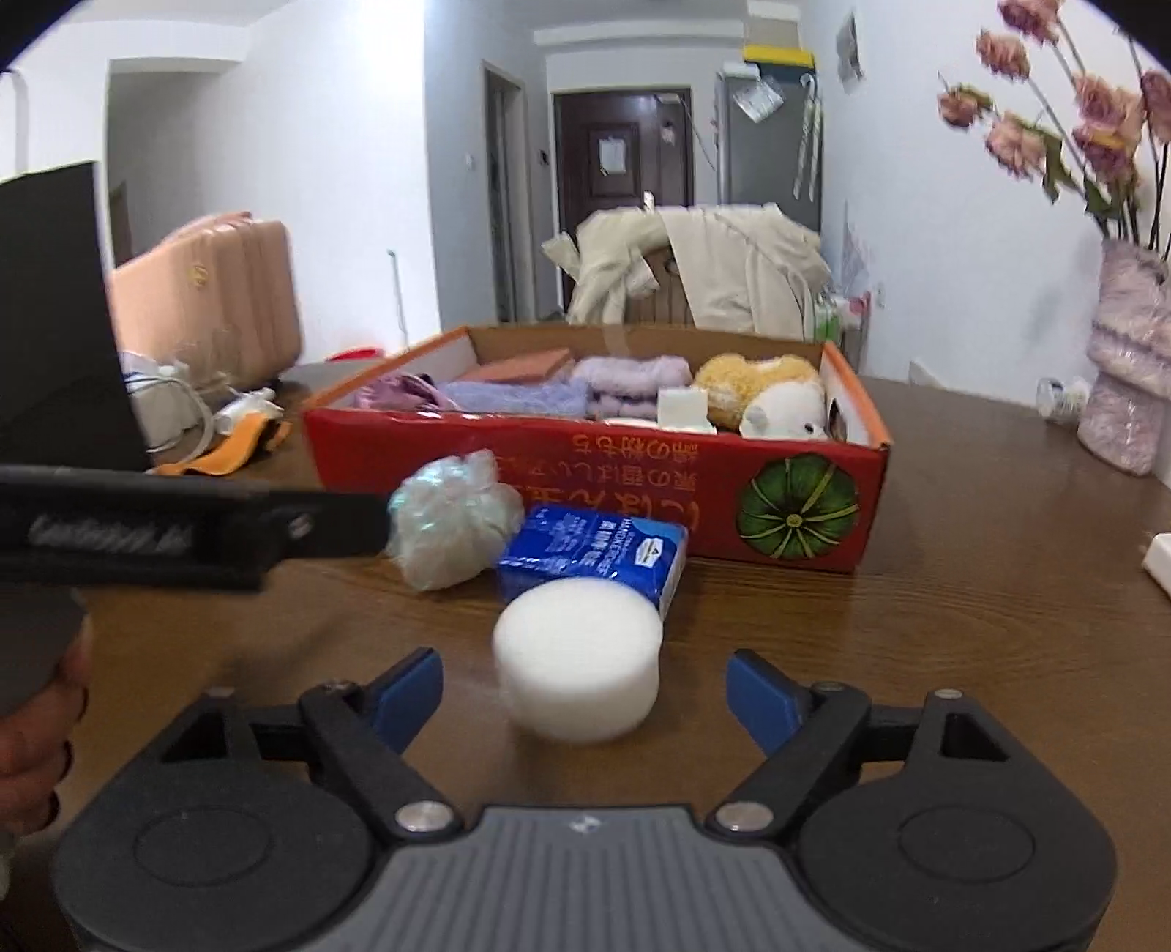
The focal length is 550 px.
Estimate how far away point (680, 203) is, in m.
3.891
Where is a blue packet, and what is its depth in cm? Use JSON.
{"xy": [558, 543], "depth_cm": 24.5}
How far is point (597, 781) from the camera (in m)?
0.170
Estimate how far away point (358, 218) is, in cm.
240.7
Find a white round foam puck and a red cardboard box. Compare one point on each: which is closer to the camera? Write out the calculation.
White round foam puck: pixel (575, 646), depth: about 18.3 cm
Red cardboard box: pixel (798, 504), depth: about 24.0 cm
Compare the depths: 18.3 < 24.0
Answer: white round foam puck
